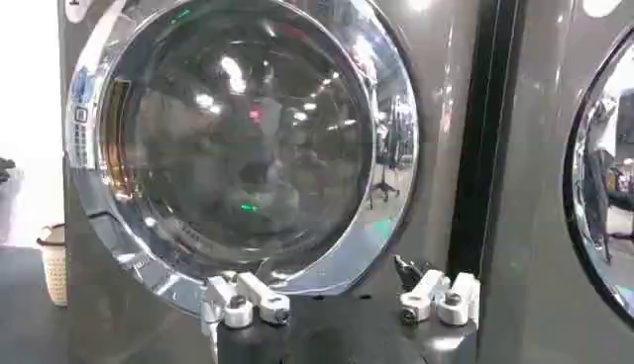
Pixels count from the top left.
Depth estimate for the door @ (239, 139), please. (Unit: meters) 0.557 m
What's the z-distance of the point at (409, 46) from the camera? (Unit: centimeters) 49.2 cm
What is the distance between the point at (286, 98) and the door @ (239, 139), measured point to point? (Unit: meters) 0.107 m
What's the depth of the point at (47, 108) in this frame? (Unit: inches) 56.2 in
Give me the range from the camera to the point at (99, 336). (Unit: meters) 0.574 m
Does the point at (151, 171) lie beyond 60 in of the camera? no
